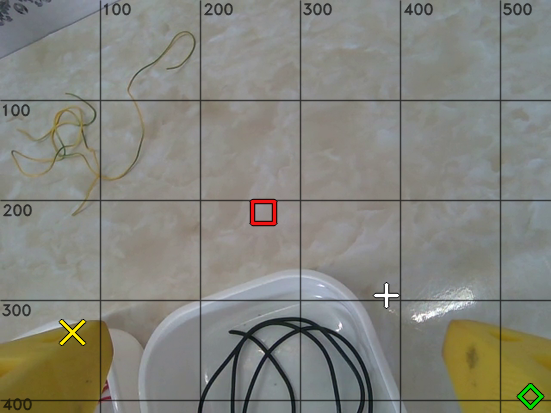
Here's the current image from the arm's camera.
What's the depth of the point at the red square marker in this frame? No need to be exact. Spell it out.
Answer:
Three hundred thirteen millimetres.
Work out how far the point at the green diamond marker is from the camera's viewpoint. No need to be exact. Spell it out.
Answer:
Sixty-five millimetres.
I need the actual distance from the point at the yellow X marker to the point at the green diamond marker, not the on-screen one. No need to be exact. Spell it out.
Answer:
One hundred millimetres.
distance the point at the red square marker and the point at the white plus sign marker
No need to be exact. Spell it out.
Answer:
One hundred twenty-seven millimetres.
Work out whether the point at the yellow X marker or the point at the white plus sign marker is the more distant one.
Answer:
The point at the white plus sign marker.
